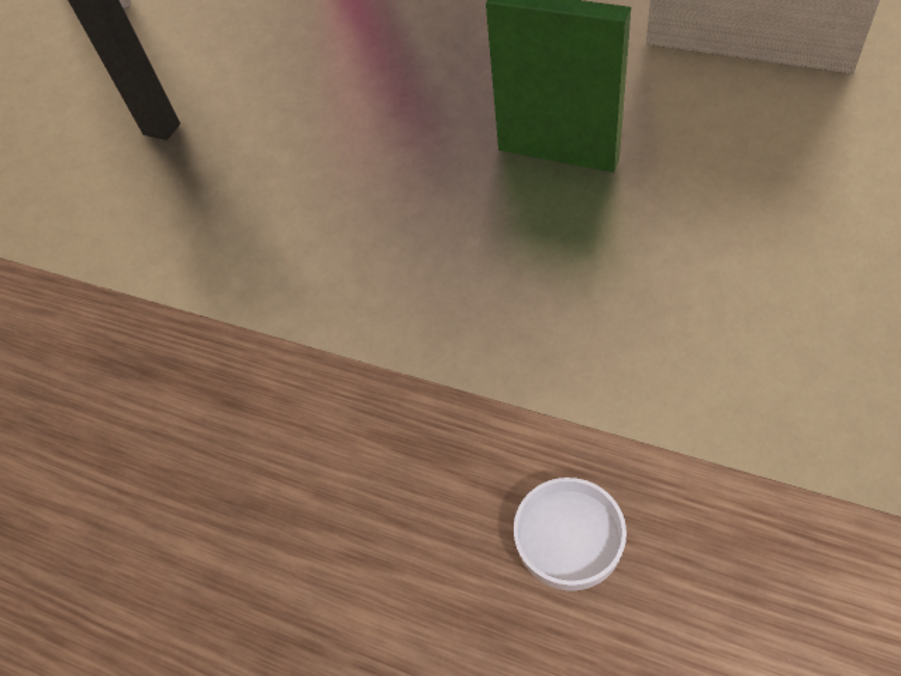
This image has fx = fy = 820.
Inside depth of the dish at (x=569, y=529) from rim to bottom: 0.02 meters
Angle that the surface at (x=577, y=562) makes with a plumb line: 90°
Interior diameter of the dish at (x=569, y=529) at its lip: 0.10 meters
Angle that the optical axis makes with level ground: 56°
